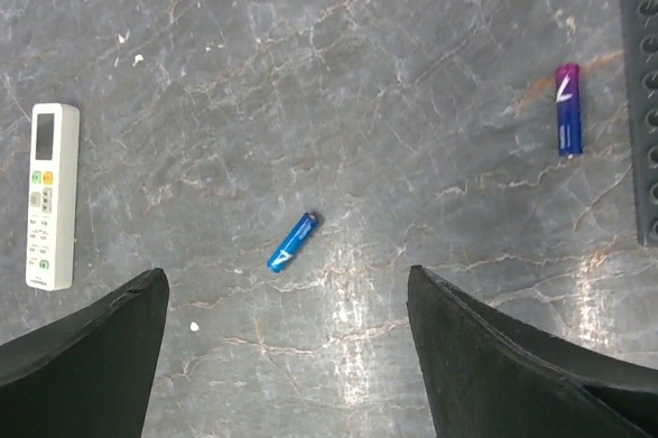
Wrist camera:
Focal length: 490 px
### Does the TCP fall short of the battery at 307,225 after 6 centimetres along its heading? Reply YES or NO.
YES

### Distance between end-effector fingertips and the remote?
~30.3 centimetres

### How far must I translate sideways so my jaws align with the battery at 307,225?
right by 1.2 centimetres

